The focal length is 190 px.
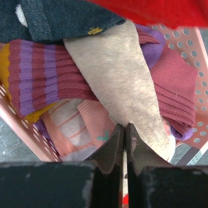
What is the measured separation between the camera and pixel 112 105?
0.15 metres

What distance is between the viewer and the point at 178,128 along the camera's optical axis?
7.89 inches

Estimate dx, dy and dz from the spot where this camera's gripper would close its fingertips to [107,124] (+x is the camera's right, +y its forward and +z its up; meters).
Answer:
(-0.014, 0.021, 0.001)

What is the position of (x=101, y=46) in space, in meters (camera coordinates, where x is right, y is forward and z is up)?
(-0.002, 0.174, 0.053)

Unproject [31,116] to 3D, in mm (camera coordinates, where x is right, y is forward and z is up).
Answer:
(-58, 159, -10)

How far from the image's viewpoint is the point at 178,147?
0.33 m

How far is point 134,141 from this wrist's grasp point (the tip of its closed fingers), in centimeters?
4.6

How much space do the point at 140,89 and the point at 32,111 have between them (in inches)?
3.66

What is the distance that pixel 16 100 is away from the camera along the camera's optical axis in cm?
14.4

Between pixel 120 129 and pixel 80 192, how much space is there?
0.10 metres

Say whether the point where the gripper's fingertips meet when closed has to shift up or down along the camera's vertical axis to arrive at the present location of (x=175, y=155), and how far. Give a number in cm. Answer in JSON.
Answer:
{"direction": "down", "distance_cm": 7.5}

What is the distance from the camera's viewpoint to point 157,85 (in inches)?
7.67

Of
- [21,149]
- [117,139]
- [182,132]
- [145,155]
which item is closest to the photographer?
[145,155]

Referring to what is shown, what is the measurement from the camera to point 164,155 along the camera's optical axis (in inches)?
6.88

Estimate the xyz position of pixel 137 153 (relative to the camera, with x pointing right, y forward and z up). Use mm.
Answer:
(16, 85, -23)

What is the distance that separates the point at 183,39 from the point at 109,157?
19.5cm

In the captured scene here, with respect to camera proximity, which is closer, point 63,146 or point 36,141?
point 36,141

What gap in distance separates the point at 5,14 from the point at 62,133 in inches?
4.41

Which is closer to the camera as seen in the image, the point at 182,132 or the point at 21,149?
the point at 182,132

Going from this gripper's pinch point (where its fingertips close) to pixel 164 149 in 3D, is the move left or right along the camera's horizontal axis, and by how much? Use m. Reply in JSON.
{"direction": "right", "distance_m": 0.042}

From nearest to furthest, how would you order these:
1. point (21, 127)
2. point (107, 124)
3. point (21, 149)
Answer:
point (21, 127) → point (107, 124) → point (21, 149)

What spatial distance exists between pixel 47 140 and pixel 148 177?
6.71 inches

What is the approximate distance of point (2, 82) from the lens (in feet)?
0.52

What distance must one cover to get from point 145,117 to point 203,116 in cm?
15.1

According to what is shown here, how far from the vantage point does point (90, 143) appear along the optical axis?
183 mm

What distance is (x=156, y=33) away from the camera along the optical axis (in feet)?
0.77

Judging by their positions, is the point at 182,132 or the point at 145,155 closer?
the point at 145,155
